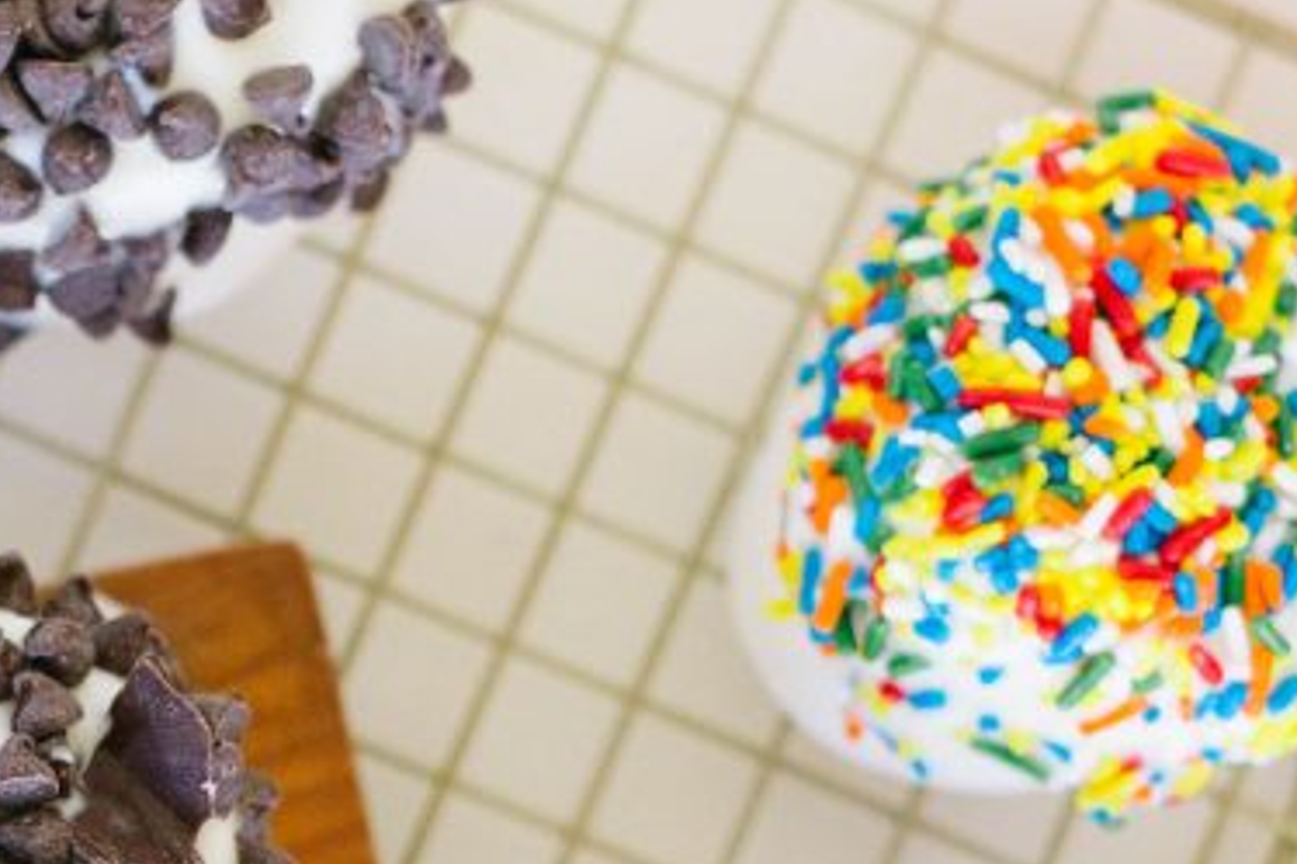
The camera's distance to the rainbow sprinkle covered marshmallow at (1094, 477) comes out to 443 millimeters.
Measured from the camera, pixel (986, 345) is 446 millimeters away.
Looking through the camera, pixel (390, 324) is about 497 millimeters away.
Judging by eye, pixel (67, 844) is 435 millimeters from the camera.
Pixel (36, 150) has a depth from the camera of 445 millimeters.
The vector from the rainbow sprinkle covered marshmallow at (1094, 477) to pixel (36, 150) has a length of 80 millimeters.
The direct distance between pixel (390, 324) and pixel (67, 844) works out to 82 millimeters.
